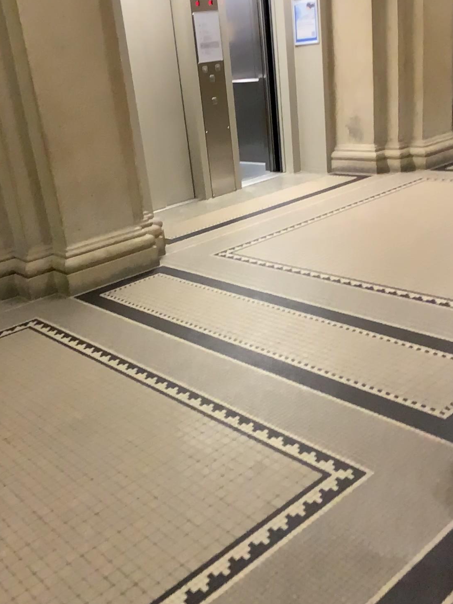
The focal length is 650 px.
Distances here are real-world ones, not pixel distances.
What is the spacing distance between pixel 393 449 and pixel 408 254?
217 centimetres

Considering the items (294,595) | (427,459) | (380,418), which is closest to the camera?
(294,595)

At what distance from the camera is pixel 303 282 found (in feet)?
12.9

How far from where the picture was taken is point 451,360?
9.20 feet

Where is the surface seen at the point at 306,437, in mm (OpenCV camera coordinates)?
(293, 496, 2394)

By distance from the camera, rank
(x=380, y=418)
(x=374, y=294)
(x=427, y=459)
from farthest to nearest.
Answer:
(x=374, y=294) > (x=380, y=418) > (x=427, y=459)

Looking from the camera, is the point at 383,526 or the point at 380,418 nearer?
the point at 383,526

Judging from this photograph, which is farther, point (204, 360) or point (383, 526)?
point (204, 360)

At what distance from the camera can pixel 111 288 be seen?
419cm

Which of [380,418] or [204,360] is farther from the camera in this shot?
[204,360]

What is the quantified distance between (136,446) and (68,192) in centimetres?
226

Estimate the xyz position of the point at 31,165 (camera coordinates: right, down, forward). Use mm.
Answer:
(-1230, -862, 4138)

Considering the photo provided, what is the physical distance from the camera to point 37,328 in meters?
3.70

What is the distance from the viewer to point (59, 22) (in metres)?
3.92

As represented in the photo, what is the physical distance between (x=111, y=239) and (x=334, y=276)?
153 cm

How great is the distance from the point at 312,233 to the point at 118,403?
2519 millimetres

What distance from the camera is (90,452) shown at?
2464mm

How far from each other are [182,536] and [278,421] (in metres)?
0.69

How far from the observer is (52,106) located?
158 inches

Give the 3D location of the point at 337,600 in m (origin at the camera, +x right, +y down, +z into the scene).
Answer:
(0.29, 0.77, 1.68)

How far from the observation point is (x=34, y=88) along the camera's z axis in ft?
12.8

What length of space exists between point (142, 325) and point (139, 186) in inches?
53.5

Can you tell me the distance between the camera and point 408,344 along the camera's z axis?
2.99 meters
